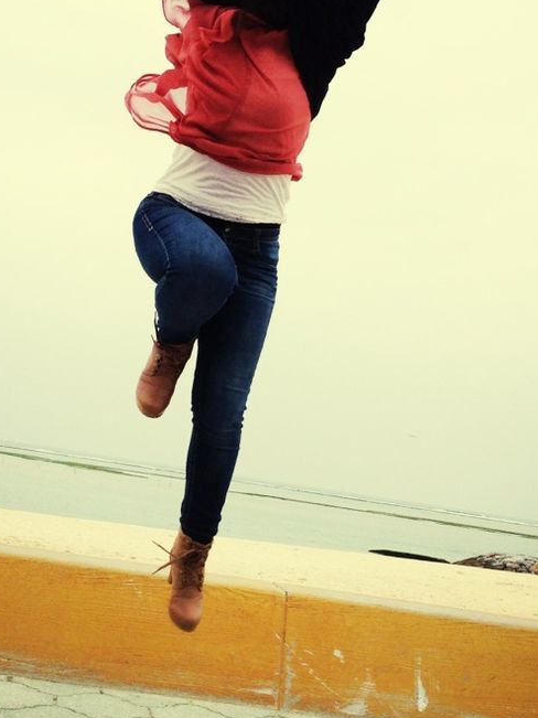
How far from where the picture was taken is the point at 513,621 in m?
3.98

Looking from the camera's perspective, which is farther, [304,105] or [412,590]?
[412,590]

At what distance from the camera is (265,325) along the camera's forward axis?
2.41m

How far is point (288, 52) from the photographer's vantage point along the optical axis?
2.19 meters

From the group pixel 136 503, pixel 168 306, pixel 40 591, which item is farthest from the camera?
pixel 136 503

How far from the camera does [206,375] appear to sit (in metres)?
2.39

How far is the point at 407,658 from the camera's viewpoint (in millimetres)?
3887

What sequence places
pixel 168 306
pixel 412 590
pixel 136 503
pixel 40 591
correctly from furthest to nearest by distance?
1. pixel 136 503
2. pixel 412 590
3. pixel 40 591
4. pixel 168 306

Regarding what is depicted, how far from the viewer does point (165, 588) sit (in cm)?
381

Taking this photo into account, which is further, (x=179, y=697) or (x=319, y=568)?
(x=319, y=568)

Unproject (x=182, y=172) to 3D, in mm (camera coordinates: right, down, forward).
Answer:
(-202, -435, 2284)

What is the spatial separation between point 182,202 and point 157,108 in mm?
239

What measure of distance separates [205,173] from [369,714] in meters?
2.48

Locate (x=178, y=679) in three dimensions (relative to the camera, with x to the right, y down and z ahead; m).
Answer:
(-0.35, 1.23, 3.80)

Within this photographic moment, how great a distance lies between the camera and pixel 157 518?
1550 cm

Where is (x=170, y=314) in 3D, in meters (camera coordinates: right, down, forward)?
(-0.22, -0.10, 2.15)

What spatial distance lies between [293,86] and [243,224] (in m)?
0.34

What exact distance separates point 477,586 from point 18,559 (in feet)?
8.69

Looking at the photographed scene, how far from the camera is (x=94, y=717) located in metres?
3.39

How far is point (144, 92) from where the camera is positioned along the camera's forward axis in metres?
2.29

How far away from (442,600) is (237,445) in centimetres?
255

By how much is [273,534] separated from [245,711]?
12.4m

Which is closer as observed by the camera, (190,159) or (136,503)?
(190,159)
